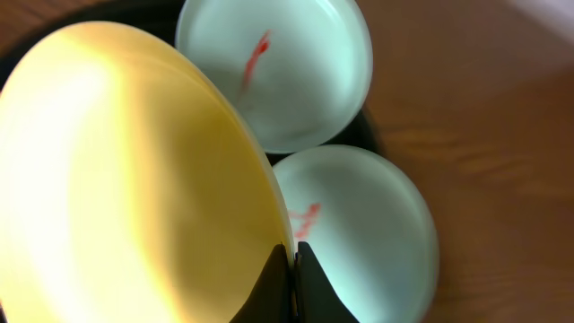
Operator: How far from the surface at [527, 56] is the surface at [539, 301]? Tell me briefly.
Robot: Roughly 0.389 m.
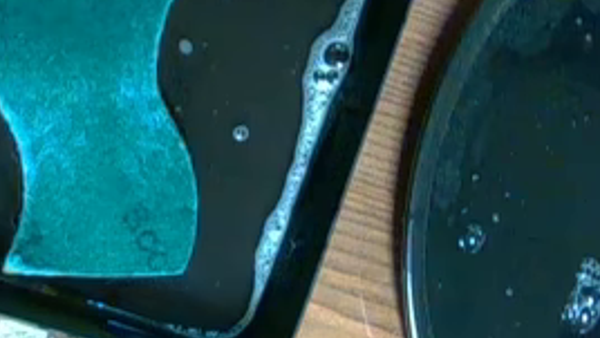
Operator: How far from the surface at [520, 224] is the round tray near [547, 148]? Tell me briefly.
Robot: Roughly 0.037 m.
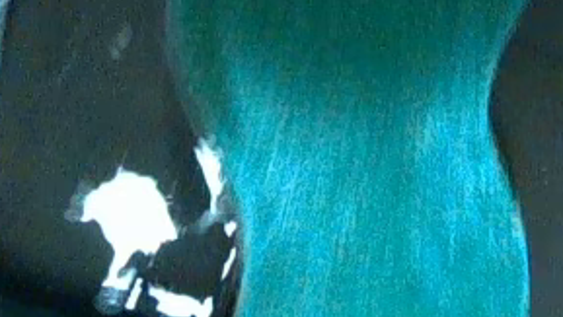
Operator: How far from the surface at [271, 251] is the sponge near [357, 160]? Tell me briefly.
Robot: Roughly 0.028 m.
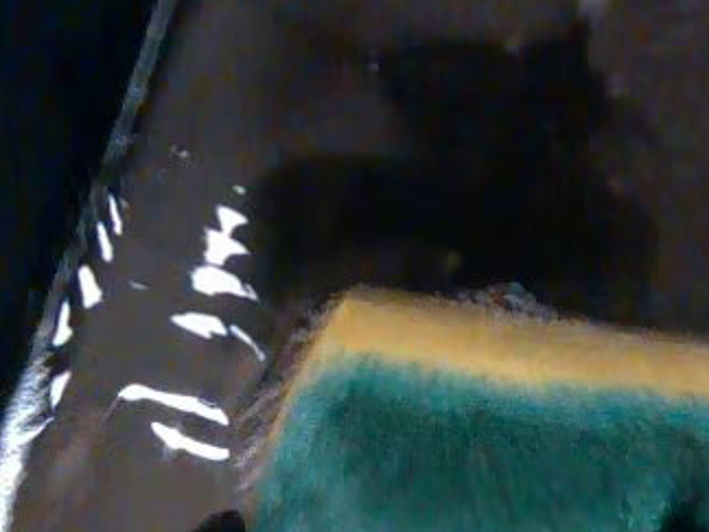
Operator: How far from the surface at [114, 368] is the green-and-yellow foam sponge near [539, 452]? Tell me briefly.
Robot: Roughly 0.062 m.
